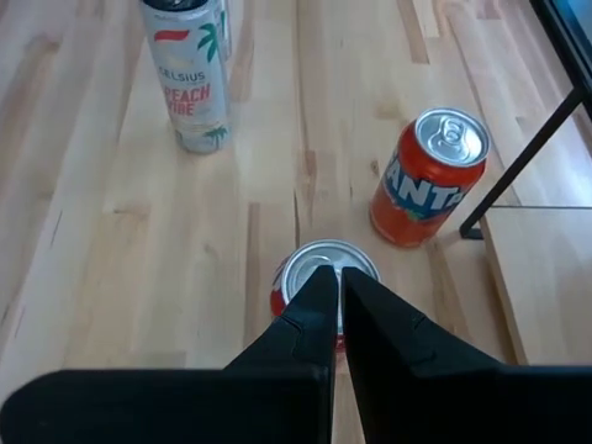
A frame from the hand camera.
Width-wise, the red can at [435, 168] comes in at 2.4 in.
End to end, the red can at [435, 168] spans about 4.8 in.
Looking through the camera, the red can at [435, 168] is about 10.7 in away.
